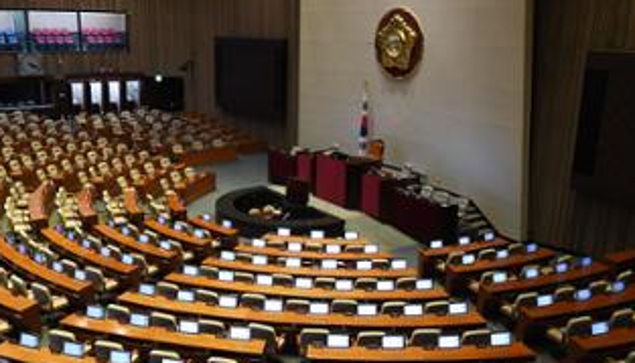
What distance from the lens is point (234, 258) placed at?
15.2 metres

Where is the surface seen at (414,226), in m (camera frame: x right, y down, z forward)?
(2.36, 1.12, 18.43)

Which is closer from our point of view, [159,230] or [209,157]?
[159,230]

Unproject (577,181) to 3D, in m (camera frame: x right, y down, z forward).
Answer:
(5.68, 0.04, 16.94)

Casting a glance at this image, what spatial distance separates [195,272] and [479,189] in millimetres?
8227

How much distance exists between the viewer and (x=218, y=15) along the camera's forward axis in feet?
104

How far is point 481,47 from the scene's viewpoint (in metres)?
19.0

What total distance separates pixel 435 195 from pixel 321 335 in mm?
9194

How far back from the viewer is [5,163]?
73.8ft

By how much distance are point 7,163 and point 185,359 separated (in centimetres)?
1483

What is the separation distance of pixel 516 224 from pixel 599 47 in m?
4.47

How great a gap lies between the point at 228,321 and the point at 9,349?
10.5 ft

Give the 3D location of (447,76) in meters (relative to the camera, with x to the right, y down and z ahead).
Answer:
(3.36, -2.71, 20.20)

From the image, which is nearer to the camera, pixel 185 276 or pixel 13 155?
pixel 185 276

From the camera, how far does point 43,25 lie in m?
31.4

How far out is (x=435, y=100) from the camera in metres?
20.7

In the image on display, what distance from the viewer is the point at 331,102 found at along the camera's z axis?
80.4ft

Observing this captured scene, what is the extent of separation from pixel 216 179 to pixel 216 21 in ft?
32.1

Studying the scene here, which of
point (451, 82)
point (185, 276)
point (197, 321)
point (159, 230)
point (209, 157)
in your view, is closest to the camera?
point (197, 321)

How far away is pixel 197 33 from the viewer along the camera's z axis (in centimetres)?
3331

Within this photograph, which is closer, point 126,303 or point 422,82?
point 126,303

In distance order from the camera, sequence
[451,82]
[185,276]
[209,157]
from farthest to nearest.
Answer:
[209,157] > [451,82] > [185,276]

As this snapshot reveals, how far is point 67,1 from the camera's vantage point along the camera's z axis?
31588 millimetres
